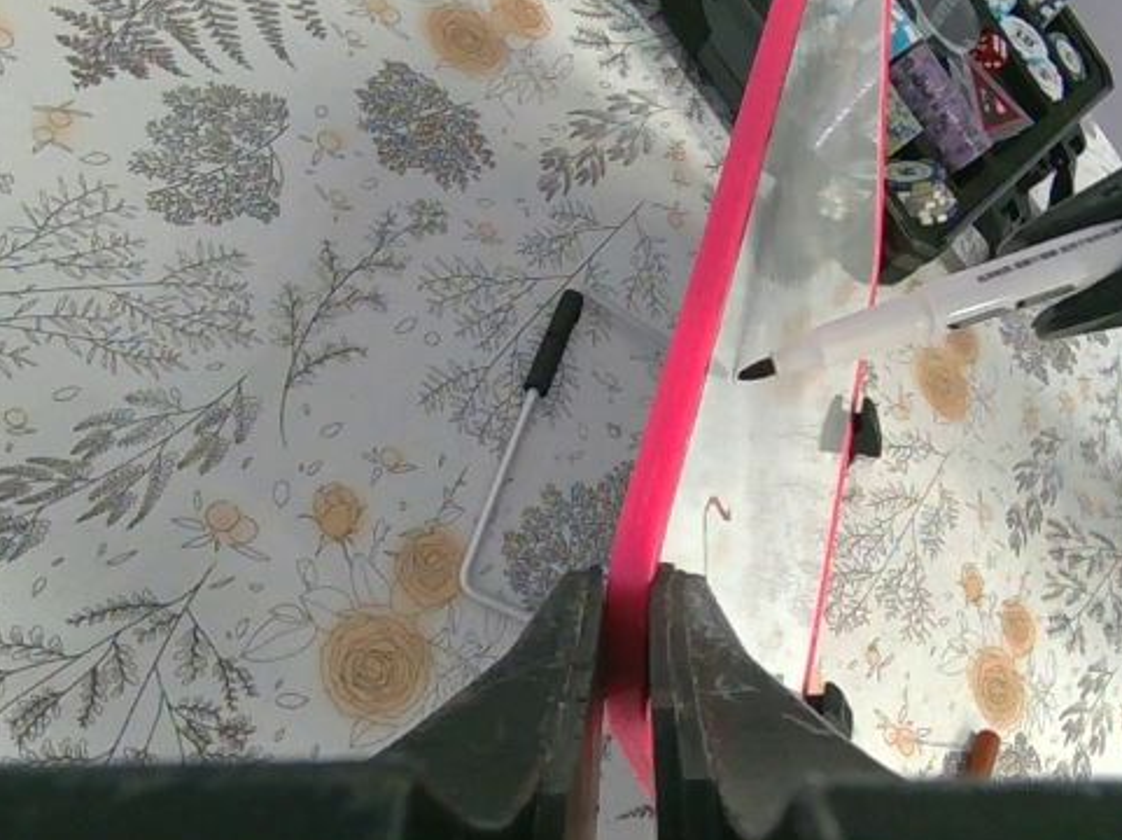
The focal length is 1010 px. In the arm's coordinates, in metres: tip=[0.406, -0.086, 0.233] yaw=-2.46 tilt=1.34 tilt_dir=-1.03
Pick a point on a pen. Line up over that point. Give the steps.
Pen: at (1057, 267)
Where the gripper would land: (287, 772)
Offset right in the image ~ 0.065 m
Offset up in the image ~ 0.063 m
Image right, in the arm's axes = (cos(yaw), sin(yaw)) = (cos(-2.46), sin(-2.46)) = (-0.777, -0.630)
Image up, in the arm's axes = (-sin(yaw), cos(yaw)) = (0.630, -0.777)
Move = offset right * image right + offset up * image up = 0.065 * (-0.777, -0.630) + 0.063 * (0.630, -0.777) = (-0.011, -0.090) m
Target = tip + move = (0.406, -0.086) + (-0.011, -0.090) = (0.395, -0.176) m
Distance to move = sqrt((-0.011)**2 + (-0.090)**2) = 0.091 m
Already lined up (within 0.02 m)? 0.091 >= 0.02, so no
